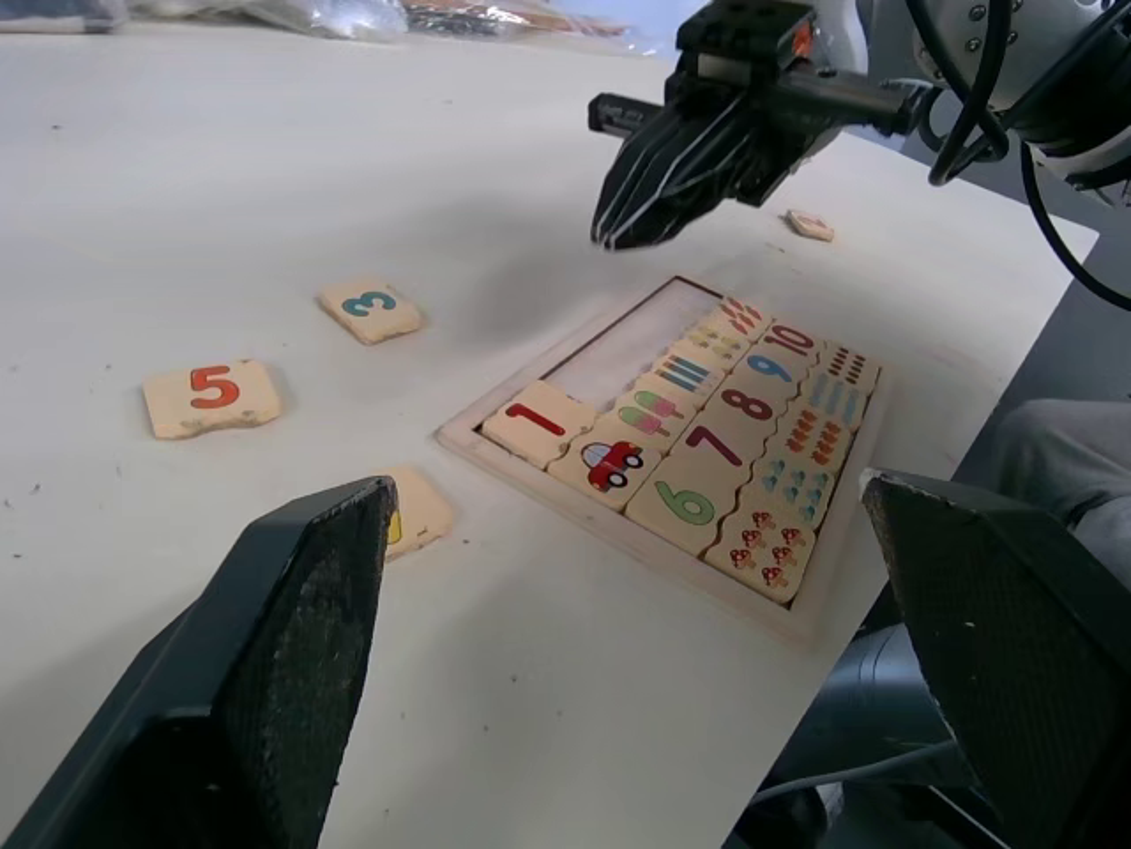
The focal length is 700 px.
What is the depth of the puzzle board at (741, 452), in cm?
26.5
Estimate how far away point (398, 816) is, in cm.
13.9
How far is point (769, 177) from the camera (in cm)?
25.2
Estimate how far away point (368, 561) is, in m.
0.091
